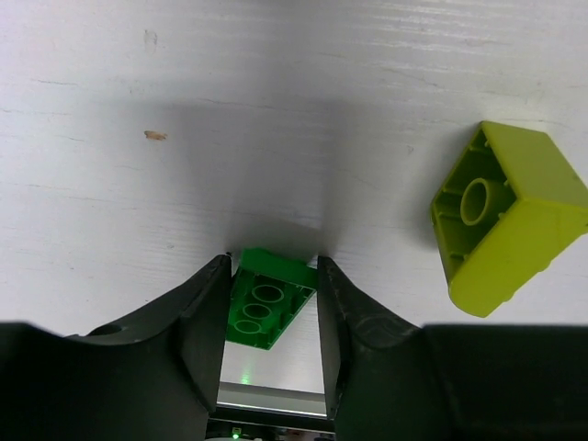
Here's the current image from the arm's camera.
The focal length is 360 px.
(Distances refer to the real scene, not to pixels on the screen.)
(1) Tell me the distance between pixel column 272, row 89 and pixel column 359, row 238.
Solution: Roughly 2.6 inches.
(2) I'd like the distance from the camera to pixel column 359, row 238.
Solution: Roughly 5.3 inches.
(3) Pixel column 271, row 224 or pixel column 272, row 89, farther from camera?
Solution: Pixel column 271, row 224.
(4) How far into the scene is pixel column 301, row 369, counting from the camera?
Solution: Roughly 9.0 inches.
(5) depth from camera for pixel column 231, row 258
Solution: Roughly 5.7 inches.
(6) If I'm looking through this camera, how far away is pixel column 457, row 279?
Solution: Roughly 3.9 inches.
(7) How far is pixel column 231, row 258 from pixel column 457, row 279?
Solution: Roughly 3.3 inches.
